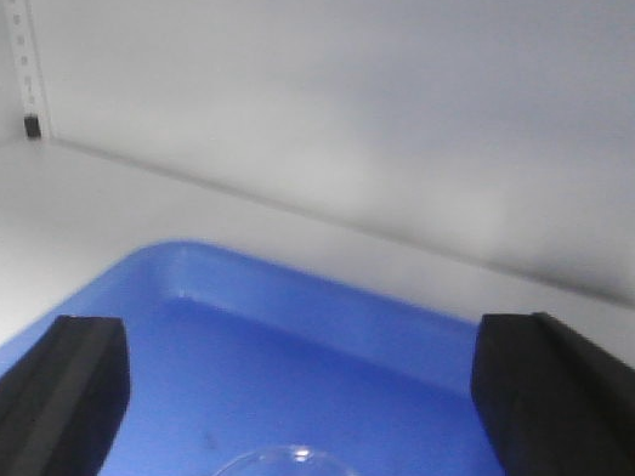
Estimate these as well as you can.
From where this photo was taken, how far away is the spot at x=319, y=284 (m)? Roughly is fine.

0.36 meters

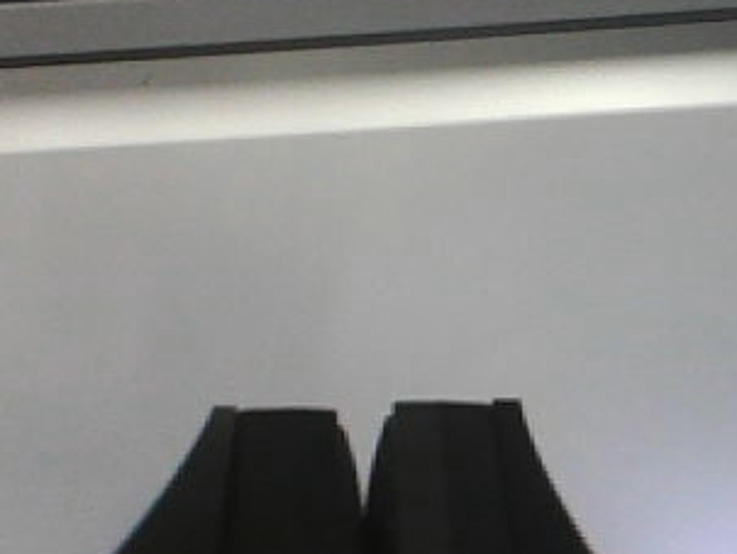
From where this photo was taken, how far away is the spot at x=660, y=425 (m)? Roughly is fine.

0.39 meters

